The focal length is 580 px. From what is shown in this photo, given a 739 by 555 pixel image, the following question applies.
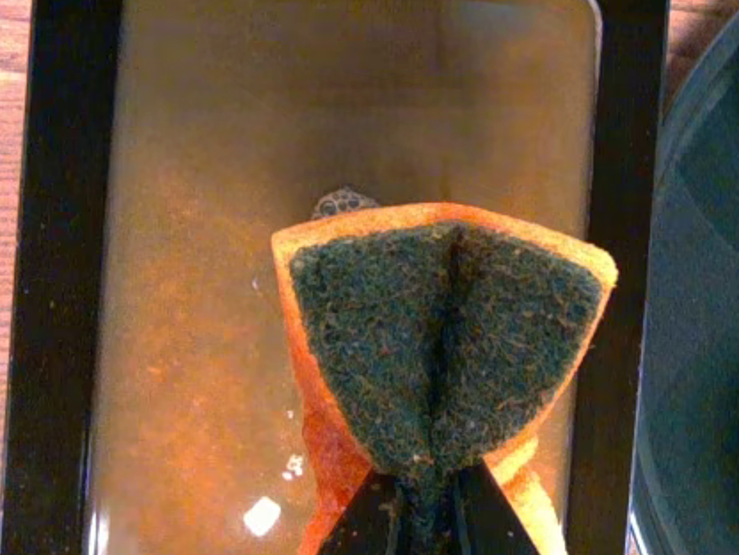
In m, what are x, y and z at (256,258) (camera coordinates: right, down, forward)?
(-0.039, -0.007, 0.211)

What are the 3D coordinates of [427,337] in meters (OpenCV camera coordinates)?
(0.009, 0.009, 0.085)

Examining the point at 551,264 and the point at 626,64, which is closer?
the point at 551,264

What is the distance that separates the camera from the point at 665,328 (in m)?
0.211

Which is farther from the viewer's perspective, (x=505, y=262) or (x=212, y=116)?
(x=212, y=116)

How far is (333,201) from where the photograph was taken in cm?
21.0

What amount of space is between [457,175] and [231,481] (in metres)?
0.138

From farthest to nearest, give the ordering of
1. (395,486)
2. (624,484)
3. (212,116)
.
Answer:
(212,116) > (624,484) > (395,486)

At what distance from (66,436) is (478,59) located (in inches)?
7.54

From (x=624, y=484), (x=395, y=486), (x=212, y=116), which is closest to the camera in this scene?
(x=395, y=486)

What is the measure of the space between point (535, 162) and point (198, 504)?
175 millimetres

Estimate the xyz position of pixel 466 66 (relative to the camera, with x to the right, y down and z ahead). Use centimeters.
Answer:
(3.6, -7.8, 21.0)

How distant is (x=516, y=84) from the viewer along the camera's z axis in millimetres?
210

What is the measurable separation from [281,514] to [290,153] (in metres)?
0.130

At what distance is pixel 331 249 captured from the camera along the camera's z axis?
3.28 inches

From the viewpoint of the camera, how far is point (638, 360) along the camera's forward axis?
6.92 inches

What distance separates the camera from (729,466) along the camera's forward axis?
21.3 cm

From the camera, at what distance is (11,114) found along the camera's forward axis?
0.211 meters

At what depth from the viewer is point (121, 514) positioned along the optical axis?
212mm

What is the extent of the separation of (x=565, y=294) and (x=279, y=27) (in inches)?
6.63

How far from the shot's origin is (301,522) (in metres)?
0.213

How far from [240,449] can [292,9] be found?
0.519 ft

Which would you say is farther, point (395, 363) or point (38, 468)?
point (38, 468)
